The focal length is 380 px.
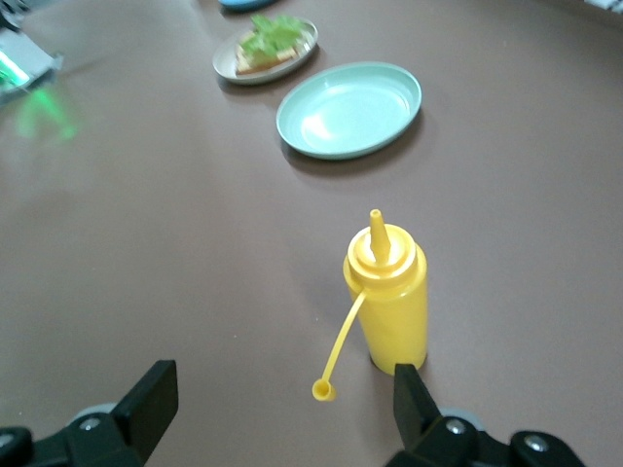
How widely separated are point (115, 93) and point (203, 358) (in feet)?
2.186

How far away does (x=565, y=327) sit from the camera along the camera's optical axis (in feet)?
0.976

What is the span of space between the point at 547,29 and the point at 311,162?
0.404 m

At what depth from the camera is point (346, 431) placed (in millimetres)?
292

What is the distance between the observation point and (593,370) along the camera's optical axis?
27.5 cm

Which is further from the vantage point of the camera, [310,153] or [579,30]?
[579,30]

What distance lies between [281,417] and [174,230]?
0.911 feet

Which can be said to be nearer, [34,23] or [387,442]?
[387,442]

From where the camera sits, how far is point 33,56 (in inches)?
36.37

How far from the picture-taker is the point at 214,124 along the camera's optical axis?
24.07 inches

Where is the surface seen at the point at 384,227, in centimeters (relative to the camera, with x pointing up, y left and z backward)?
(0.4, -3.5, -19.1)

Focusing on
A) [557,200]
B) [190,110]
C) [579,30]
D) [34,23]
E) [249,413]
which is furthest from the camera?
[34,23]

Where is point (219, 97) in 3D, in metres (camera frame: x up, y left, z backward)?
(0.242, 0.166, -0.661)

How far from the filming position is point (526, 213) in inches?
14.54

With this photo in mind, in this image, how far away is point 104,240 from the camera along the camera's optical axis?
1.646ft

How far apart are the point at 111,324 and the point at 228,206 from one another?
19.0 centimetres

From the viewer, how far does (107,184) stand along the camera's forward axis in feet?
1.911
